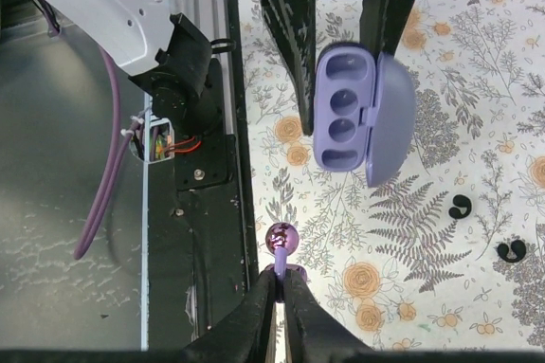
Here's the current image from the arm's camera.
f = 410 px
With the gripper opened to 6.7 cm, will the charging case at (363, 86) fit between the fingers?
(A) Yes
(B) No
(A) Yes

